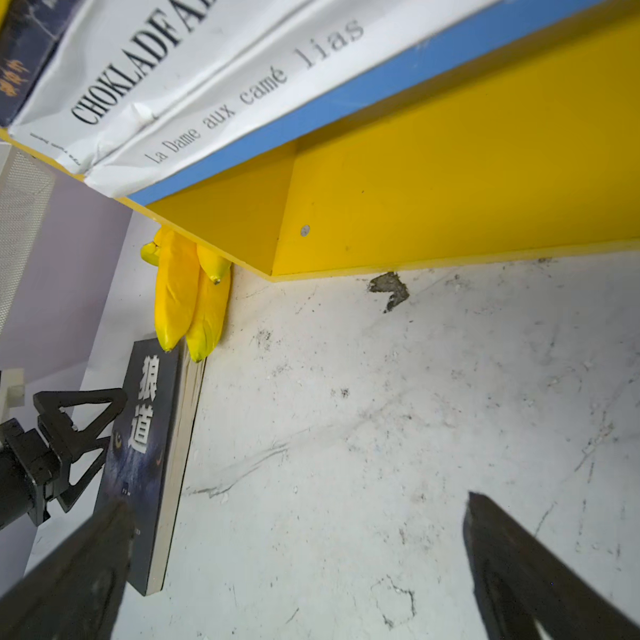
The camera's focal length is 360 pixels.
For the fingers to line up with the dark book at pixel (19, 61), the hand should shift 10.2 cm to the left.
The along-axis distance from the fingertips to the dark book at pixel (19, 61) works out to 9.4 cm.
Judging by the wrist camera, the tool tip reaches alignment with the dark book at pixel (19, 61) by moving up.
